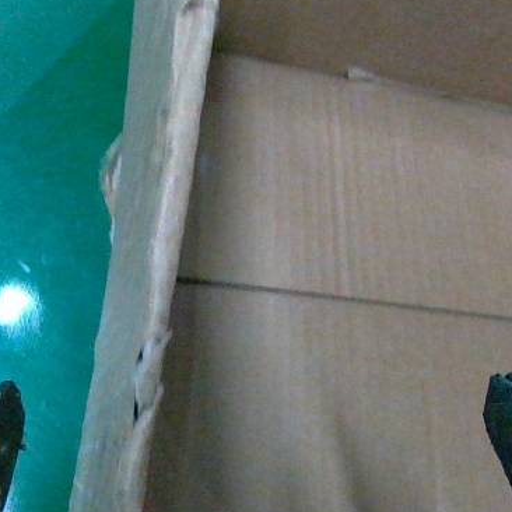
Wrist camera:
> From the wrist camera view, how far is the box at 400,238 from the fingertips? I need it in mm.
approx 242 mm
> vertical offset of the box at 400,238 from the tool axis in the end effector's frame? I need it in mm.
75 mm down
